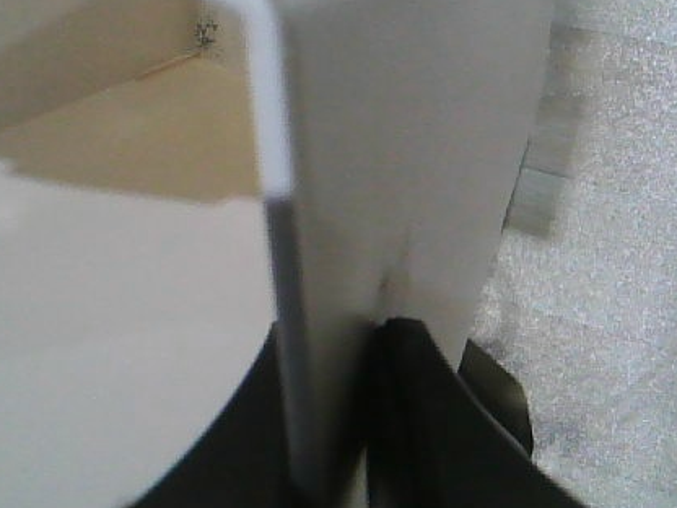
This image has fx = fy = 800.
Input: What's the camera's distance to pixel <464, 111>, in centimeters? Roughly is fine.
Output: Maybe 16 centimeters.
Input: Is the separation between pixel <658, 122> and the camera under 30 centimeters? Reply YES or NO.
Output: NO
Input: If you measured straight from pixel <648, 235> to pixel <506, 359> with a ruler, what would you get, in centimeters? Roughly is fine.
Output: About 18 centimeters.
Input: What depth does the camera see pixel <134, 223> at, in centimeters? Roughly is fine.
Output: Maybe 39 centimeters.
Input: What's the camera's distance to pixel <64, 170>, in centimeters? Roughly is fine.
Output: About 43 centimeters from the camera.
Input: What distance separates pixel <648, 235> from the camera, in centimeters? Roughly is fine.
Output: About 72 centimeters.
